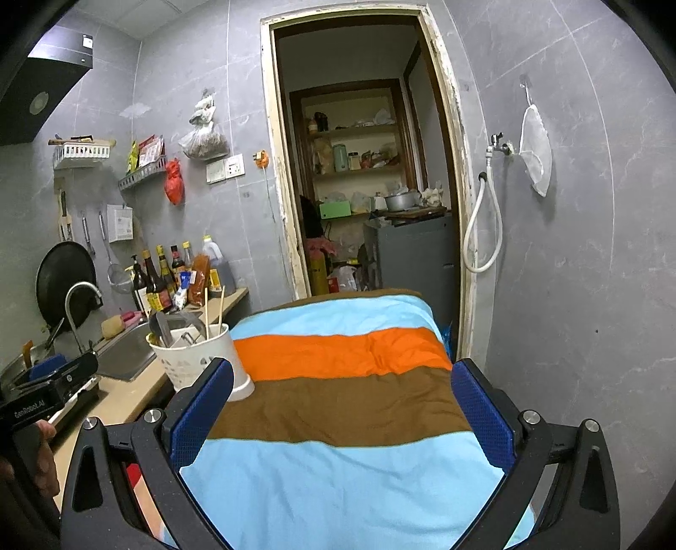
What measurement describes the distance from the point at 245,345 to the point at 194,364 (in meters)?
0.195

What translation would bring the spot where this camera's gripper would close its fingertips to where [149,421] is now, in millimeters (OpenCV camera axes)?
(-63, 8, -70)

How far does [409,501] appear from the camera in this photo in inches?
7.85

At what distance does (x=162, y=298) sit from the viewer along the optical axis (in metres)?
0.869

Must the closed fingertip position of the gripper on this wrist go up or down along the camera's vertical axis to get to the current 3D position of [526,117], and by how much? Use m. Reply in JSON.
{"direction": "up", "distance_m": 0.515}

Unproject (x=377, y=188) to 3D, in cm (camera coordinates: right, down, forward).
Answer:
(34.1, -87.0, 220.1)

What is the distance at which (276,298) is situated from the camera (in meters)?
1.071

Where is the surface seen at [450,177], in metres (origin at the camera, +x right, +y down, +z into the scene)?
(0.478, -0.463, 0.981)

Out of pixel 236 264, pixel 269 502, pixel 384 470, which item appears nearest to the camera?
pixel 269 502

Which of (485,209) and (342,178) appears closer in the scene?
(485,209)

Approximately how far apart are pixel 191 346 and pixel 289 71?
2409mm

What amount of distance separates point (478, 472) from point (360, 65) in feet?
8.481

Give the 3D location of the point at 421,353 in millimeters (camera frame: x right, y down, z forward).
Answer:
(158, 132, 477)

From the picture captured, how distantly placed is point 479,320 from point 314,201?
1634 millimetres

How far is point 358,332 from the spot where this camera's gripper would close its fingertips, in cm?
46.2

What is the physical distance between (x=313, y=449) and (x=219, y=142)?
100.7 centimetres

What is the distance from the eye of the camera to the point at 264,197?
939 millimetres

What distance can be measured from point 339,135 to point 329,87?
1.548 feet

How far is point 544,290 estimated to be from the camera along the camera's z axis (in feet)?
2.083

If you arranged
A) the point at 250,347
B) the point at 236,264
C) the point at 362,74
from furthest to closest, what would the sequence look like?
the point at 362,74, the point at 236,264, the point at 250,347

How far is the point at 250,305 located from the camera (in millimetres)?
1082

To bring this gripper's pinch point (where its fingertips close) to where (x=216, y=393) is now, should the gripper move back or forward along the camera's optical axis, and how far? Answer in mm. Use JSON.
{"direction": "back", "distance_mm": 38}

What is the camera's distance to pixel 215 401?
8.9 centimetres

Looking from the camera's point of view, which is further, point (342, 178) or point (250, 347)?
point (342, 178)

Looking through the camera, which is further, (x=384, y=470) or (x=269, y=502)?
(x=384, y=470)

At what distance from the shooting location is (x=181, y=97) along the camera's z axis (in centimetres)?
77.7

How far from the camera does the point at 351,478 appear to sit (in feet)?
0.793
